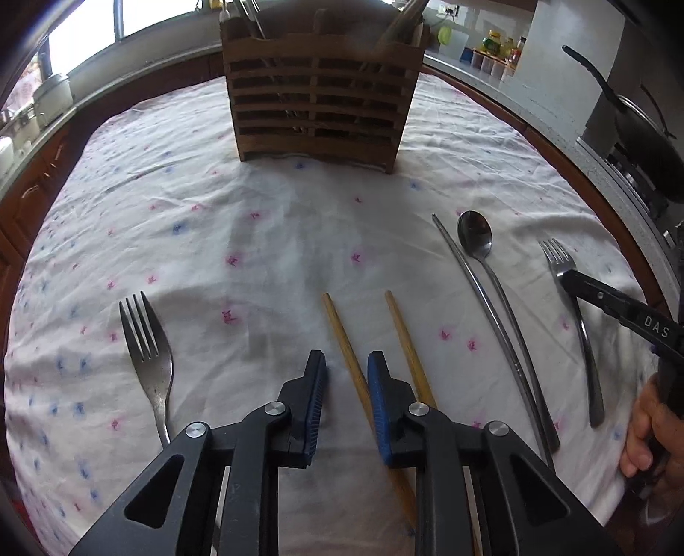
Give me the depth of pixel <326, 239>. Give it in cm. 16.5 cm
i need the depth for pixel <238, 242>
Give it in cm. 15.6 cm
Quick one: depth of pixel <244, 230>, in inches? 6.3 in
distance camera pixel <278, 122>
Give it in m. 0.176 m
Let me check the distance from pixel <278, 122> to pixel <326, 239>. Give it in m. 0.113 m
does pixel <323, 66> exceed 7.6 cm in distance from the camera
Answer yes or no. yes
